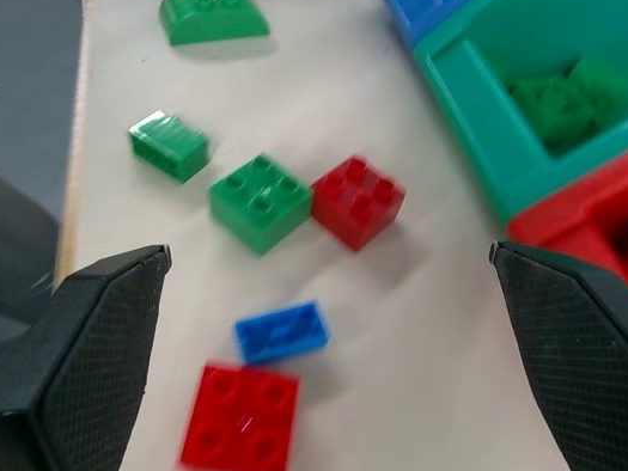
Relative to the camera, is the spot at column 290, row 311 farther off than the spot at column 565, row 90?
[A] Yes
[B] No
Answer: [B] No
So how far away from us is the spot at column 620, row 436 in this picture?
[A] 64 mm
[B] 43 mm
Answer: [A] 64 mm
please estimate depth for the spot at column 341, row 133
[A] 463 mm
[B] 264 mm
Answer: [B] 264 mm
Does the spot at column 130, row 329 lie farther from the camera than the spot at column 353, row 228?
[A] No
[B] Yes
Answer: [A] No
